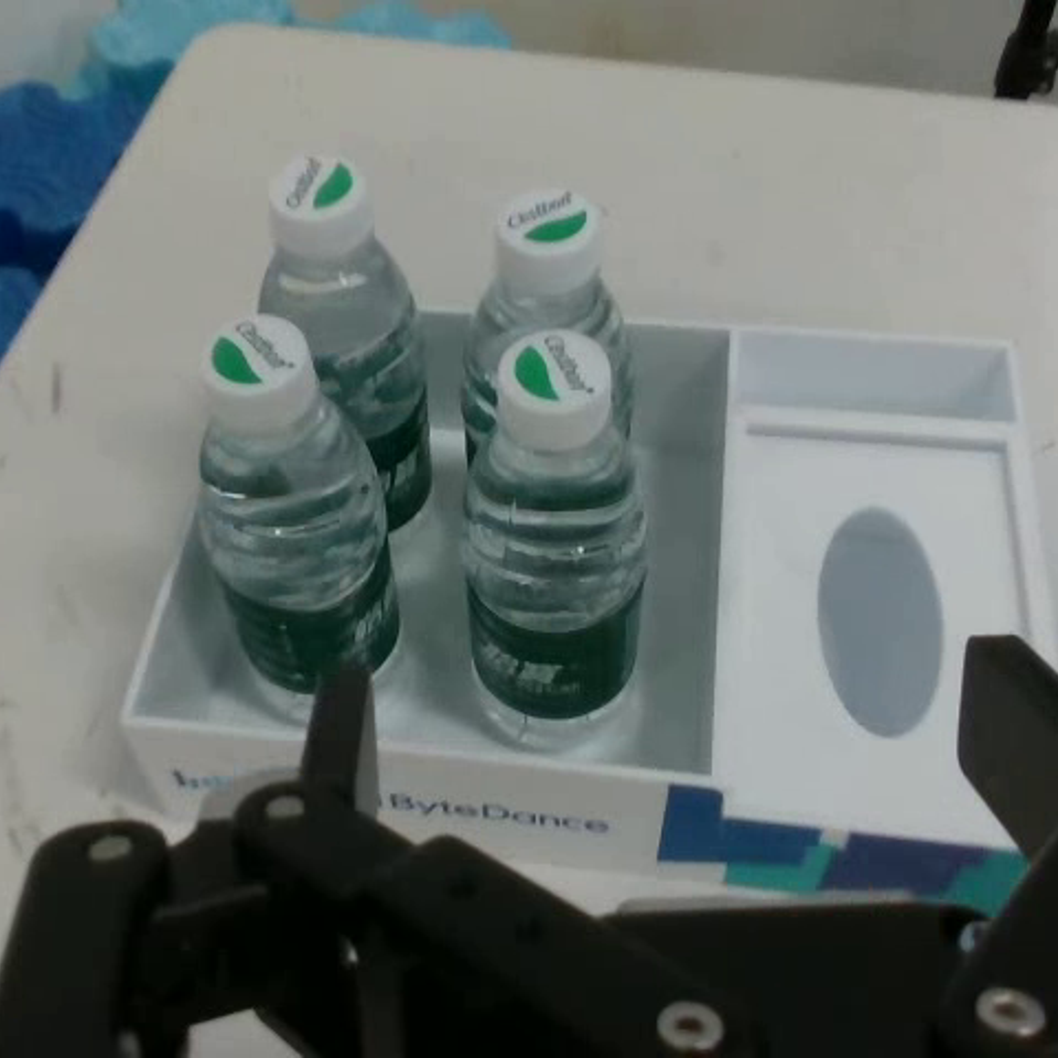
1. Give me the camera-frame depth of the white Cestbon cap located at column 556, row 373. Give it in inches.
Its depth is about 14.3in.
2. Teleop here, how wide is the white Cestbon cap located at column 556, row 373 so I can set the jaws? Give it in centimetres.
I'd put it at 3.0cm.
